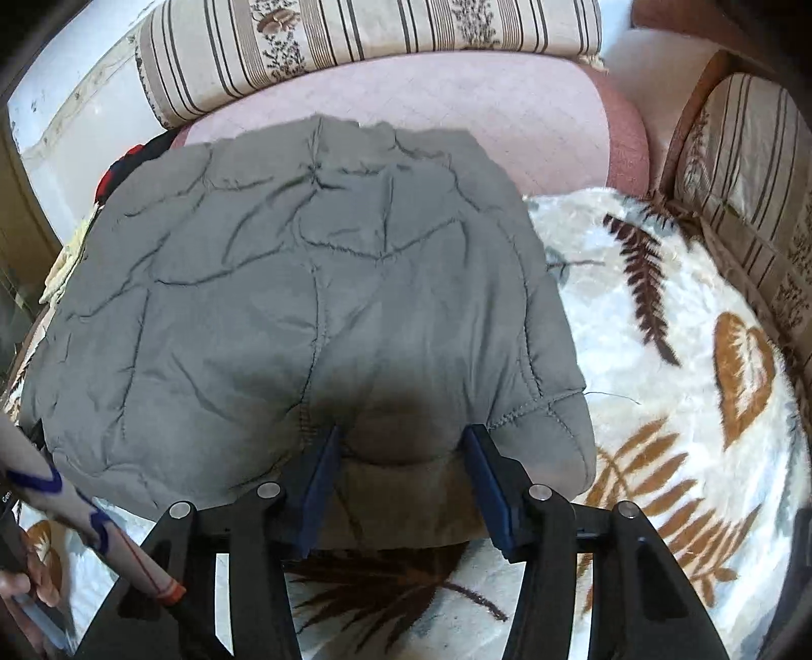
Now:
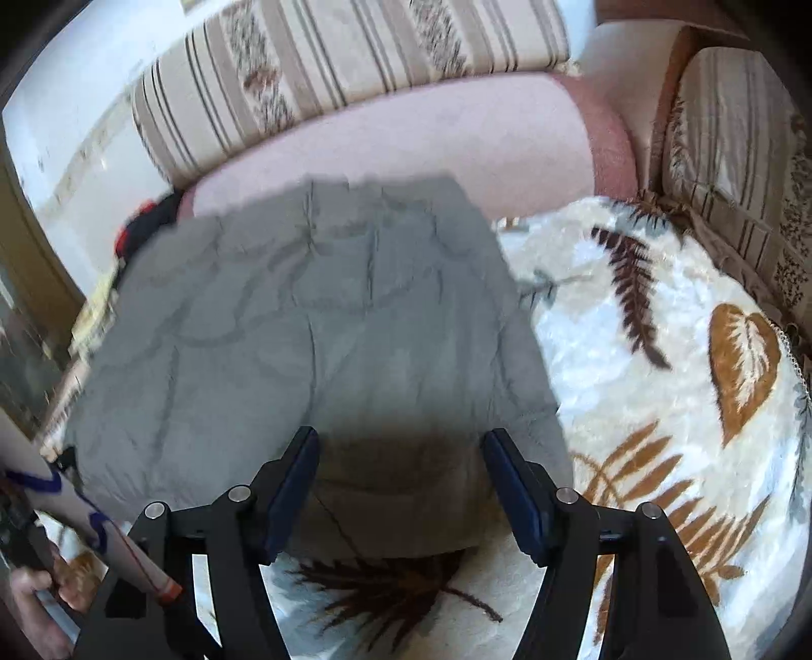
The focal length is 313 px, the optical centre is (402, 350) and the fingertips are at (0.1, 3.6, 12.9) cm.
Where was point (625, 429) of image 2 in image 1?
[636, 421]
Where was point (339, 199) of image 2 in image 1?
[349, 138]
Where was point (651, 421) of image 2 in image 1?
[661, 416]
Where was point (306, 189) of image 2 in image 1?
[313, 124]
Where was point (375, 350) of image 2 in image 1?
[388, 304]
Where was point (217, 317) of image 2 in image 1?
[203, 254]
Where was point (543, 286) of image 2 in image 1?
[555, 264]
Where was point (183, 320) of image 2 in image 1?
[161, 257]
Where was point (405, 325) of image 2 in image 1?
[424, 278]
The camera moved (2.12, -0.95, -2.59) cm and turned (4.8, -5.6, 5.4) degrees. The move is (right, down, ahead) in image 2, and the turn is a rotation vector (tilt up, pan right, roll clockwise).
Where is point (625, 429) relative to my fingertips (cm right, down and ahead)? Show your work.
In image 1: (636, 421)
Lens distortion: too large to triangulate
Depth by eye ≈ 15.8 cm
Right of the camera ≈ 14.3 cm
Down from the camera ≈ 5.1 cm
From the fingertips = (right, down, depth) − fingertips = (14.3, 5.1, 15.8) − (0.1, 3.6, 12.9) = (14.2, 1.5, 2.9) cm
Between the fingers? no
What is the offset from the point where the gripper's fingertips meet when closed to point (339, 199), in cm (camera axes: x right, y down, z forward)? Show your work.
In image 1: (349, 138)
Lens distortion: too large to triangulate
Depth by eye ≈ 23.6 cm
Right of the camera ≈ -5.2 cm
Down from the camera ≈ -12.6 cm
From the fingertips = (right, down, depth) − fingertips = (-5.2, -12.6, 23.6) − (0.1, 3.6, 12.9) = (-5.3, -16.2, 10.7) cm
Between the fingers? no
